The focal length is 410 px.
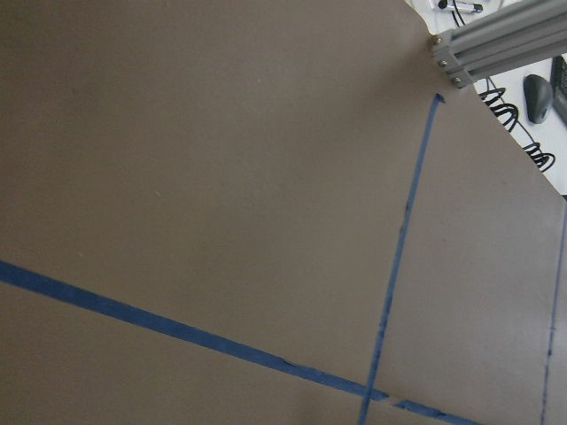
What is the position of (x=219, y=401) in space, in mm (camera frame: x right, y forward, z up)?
(-46, 295, -134)

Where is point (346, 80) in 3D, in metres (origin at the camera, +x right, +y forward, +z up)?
(0.060, 0.396, 0.130)

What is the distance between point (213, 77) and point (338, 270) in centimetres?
19.3

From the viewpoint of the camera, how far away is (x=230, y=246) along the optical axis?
31.3 centimetres

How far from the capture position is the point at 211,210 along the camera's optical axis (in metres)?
0.31

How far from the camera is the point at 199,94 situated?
31.3 centimetres

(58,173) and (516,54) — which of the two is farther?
(516,54)

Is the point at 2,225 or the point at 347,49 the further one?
the point at 347,49

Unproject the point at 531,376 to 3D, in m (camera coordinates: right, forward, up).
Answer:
(0.306, 0.508, -0.201)

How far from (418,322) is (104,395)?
11.48 inches

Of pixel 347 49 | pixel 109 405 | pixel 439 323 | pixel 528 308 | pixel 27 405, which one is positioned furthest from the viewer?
pixel 528 308

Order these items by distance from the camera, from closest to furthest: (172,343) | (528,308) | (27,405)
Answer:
1. (27,405)
2. (172,343)
3. (528,308)

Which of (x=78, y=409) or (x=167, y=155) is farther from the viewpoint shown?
(x=167, y=155)

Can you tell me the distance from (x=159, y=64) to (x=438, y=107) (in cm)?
31.4

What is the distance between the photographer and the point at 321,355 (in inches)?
13.61

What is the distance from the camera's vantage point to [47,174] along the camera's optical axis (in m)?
0.25

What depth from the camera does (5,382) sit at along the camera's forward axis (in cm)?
23.1

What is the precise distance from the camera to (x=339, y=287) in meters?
0.36

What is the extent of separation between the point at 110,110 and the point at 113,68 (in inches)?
1.17

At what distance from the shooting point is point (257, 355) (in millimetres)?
314

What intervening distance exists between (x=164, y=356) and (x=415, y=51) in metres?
0.40

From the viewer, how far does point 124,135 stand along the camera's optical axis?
0.28 m

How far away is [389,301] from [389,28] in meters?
0.28
